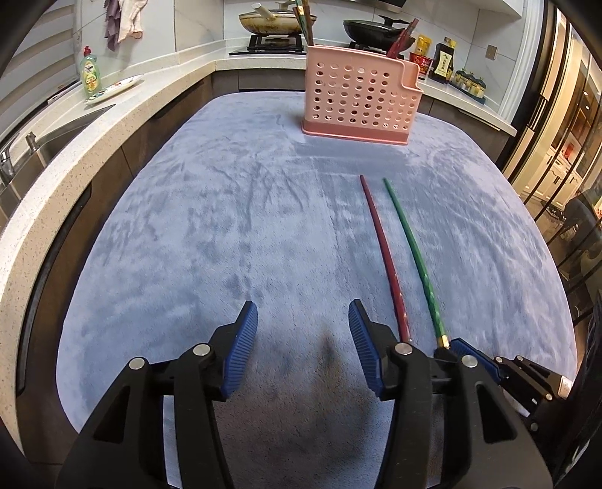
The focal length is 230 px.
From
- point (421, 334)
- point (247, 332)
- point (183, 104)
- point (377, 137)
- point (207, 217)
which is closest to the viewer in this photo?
point (247, 332)

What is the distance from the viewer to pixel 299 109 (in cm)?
40.4

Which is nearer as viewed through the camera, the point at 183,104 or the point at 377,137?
the point at 377,137

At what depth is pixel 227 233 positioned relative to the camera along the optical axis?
210 mm

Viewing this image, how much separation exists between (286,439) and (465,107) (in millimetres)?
1071

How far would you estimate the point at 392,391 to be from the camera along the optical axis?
63 millimetres

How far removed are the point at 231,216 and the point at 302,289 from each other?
103mm

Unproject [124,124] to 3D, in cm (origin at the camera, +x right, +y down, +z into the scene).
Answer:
(-28.7, -19.4, 25.5)

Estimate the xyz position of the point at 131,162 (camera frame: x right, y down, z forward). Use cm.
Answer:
(-30.9, -14.9, 31.7)

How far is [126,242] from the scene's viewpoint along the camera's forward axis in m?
0.194

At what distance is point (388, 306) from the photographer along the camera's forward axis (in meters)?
0.176

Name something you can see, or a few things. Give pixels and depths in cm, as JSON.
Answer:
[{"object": "holder", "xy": [358, 97], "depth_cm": 28.3}, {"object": "stone counter", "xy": [124, 124], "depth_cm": 25.3}, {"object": "red chopstick", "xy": [383, 251], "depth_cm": 20.7}]

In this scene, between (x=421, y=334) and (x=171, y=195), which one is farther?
(x=171, y=195)

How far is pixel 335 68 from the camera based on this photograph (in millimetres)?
248

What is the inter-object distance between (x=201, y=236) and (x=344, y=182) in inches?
6.72

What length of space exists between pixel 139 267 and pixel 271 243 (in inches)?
5.17

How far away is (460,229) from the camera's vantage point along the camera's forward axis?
0.235 m

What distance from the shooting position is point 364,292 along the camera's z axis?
0.601ft
